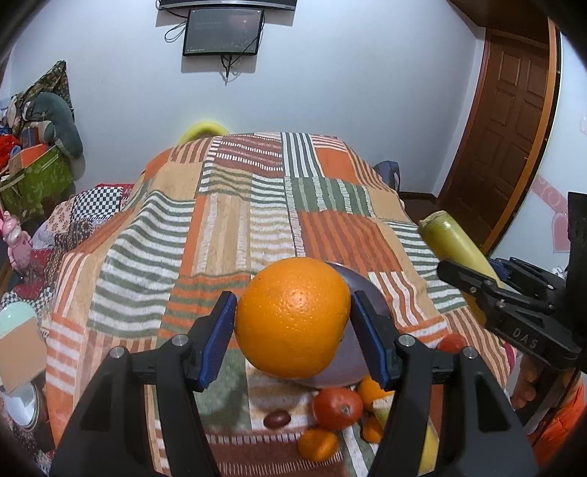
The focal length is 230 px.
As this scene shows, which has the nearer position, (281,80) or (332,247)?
(332,247)

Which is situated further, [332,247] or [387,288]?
[332,247]

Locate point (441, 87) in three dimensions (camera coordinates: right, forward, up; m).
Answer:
(1.213, 1.276, 1.240)

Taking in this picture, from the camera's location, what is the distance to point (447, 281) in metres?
0.149

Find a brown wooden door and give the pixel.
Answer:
(514, 119)

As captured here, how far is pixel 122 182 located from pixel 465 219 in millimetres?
2757

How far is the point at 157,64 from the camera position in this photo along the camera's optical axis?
2.612 ft

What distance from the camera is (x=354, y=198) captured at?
0.539 metres

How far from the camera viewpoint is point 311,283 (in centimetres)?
10.5

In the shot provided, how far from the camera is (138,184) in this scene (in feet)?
1.750

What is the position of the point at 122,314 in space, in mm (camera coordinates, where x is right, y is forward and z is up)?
(-232, 235, -104)

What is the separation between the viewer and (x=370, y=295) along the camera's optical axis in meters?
0.309

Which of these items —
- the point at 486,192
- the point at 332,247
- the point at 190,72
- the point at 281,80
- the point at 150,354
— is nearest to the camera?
the point at 150,354

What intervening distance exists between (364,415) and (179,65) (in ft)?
4.815

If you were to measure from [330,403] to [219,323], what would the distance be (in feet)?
0.502

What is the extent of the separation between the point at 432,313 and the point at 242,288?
30.2cm

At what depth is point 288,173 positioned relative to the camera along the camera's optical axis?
1.850ft

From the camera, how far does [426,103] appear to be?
136.9 cm
